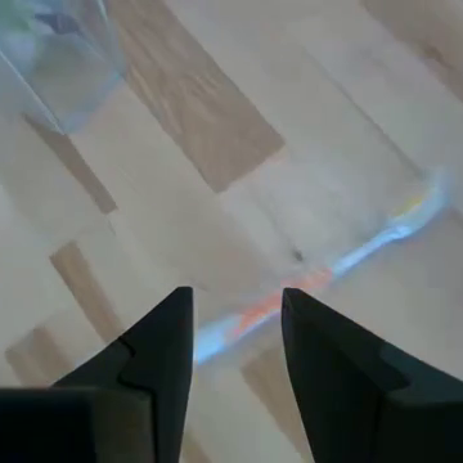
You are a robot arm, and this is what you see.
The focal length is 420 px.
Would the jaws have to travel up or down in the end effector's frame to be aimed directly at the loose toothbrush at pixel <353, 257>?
down

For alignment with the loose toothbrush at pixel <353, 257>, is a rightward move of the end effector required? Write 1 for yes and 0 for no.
1

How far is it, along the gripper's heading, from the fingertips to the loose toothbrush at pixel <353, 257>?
89 mm

